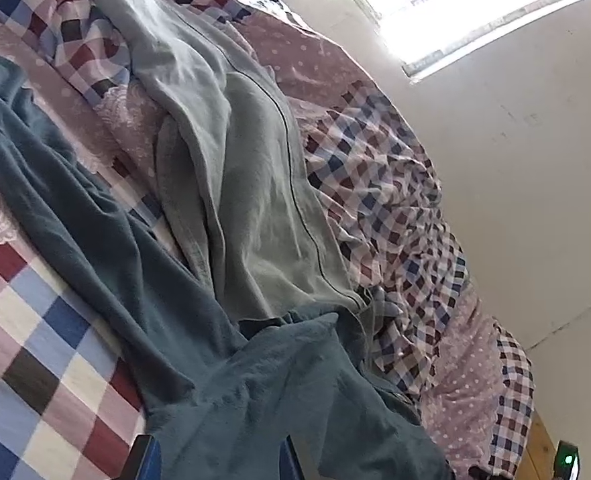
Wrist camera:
[INFO] depth of the spot at column 114, row 105: 335 mm
[INFO] farther of the spot at column 329, row 243 and the spot at column 536, row 417: The spot at column 536, row 417
[INFO] depth to the spot at column 122, row 18: 368 mm
[INFO] the spot at column 151, row 225 observed depth: 337 mm
[INFO] the spot at column 528, row 207 depth: 1268 mm
[INFO] camera range to the spot at column 33, row 70: 310 mm
[INFO] straight-line distance the spot at column 122, row 18 to the spot at column 33, row 70: 112 mm
[INFO] 3D dist the spot at column 151, row 225 to the spot at column 114, row 105: 119 mm
